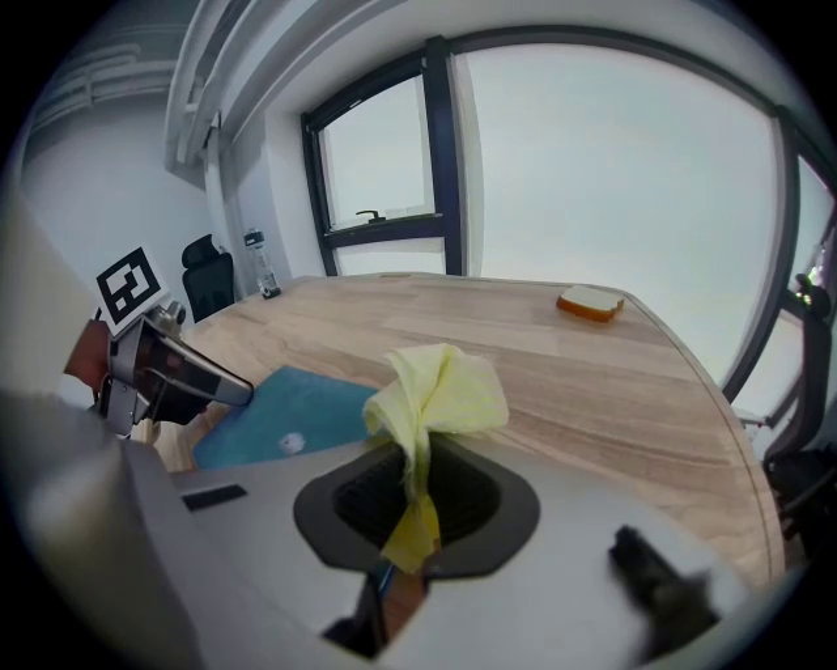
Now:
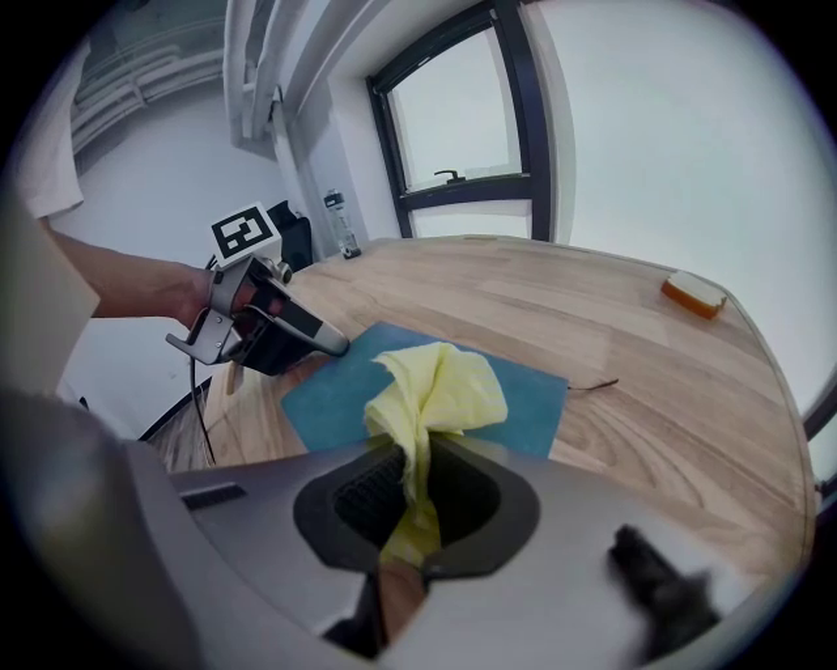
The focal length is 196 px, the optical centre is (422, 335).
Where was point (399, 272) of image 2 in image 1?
[313, 313]
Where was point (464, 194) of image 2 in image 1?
[384, 233]
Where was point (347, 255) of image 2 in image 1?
[266, 295]
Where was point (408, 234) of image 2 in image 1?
[332, 272]
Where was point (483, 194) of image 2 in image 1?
[401, 233]
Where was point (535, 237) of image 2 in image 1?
[447, 272]
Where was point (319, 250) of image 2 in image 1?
[241, 288]
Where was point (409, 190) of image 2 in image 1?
[333, 228]
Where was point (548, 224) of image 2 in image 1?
[460, 259]
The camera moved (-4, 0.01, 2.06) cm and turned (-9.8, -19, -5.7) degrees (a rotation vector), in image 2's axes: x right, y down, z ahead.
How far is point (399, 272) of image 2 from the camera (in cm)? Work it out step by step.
Same point in image 1: (313, 313)
Lens distortion: too large to triangulate
Estimated depth ≈ 42.3 cm
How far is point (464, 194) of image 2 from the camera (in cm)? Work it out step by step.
Same point in image 1: (384, 233)
Lens distortion: too large to triangulate
Estimated depth ≈ 85.8 cm
